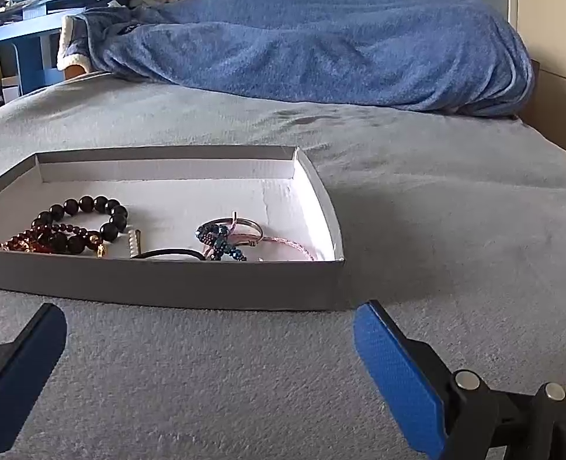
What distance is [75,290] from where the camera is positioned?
0.19m

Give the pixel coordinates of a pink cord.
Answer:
(283, 241)

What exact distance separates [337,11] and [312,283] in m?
1.03

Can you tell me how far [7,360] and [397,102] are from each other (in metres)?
0.91

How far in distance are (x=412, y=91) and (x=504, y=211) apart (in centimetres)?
55.5

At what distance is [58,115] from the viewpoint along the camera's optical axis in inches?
23.07

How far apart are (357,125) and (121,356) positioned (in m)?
0.56

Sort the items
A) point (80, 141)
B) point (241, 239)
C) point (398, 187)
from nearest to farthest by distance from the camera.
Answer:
point (241, 239) → point (398, 187) → point (80, 141)

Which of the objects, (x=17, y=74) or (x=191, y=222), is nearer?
(x=191, y=222)

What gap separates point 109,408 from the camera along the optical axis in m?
0.14

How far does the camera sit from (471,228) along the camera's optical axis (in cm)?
32.0

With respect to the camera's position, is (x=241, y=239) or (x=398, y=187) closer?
(x=241, y=239)

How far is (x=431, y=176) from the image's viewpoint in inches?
17.11

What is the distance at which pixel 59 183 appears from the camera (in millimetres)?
333

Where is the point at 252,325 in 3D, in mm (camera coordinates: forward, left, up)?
(201, 16, -55)

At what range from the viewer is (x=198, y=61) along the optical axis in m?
0.88

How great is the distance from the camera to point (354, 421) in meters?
0.15

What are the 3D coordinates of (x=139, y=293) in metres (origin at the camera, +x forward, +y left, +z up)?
(0.196, 0.082, -0.038)
